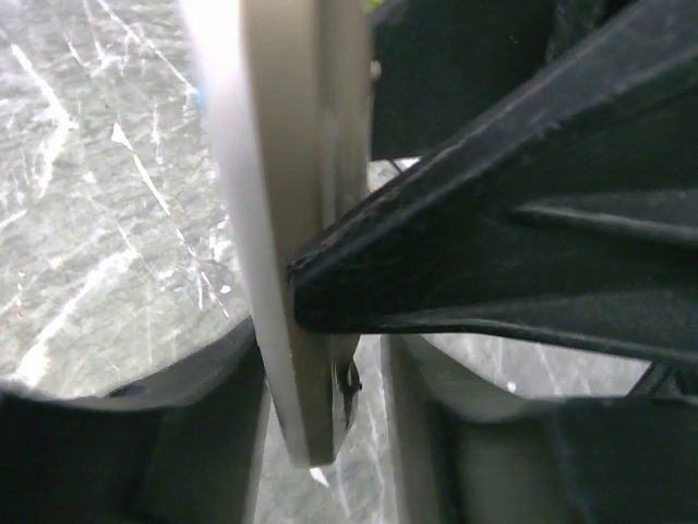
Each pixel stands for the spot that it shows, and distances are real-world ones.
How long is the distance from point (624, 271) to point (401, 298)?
0.116ft

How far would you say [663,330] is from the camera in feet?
0.23

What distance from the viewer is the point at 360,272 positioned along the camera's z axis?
6.1 centimetres

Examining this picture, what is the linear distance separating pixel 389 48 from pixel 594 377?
39.6 cm

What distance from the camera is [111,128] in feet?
1.15

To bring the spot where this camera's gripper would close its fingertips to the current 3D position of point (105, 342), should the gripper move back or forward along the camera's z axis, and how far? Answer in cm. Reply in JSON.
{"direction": "forward", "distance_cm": 12.0}

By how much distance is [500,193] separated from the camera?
0.172 ft

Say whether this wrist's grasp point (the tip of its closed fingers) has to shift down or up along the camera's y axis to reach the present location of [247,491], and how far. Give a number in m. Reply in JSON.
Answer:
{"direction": "down", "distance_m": 0.044}

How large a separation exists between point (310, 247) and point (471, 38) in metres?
0.07

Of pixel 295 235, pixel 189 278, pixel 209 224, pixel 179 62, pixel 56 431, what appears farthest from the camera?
pixel 179 62

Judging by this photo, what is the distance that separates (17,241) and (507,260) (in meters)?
0.33

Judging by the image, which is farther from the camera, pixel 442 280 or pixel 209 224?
pixel 209 224

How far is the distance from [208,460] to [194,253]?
0.841 feet

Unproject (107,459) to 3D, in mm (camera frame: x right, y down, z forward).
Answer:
(-30, 24, 53)

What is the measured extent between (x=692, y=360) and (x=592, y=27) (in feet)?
0.26

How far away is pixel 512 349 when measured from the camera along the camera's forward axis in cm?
37.2

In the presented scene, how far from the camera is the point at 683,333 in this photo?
0.07m

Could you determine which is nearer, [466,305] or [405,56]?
[466,305]

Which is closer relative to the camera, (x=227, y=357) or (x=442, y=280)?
(x=442, y=280)

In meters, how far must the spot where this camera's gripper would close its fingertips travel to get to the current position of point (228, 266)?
0.19

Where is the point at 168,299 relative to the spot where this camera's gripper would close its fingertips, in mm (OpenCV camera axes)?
(-119, 7, 147)

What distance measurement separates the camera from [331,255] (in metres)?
0.06

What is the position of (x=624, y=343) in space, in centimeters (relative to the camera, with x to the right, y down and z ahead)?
(4.5, 1.3, 6.9)

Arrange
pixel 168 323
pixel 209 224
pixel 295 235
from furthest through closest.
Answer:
pixel 209 224 > pixel 168 323 > pixel 295 235

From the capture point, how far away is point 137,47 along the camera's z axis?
1.324 feet

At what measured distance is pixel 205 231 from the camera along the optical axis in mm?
331

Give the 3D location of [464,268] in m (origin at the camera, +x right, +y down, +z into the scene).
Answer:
(0.017, 0.000, 0.061)
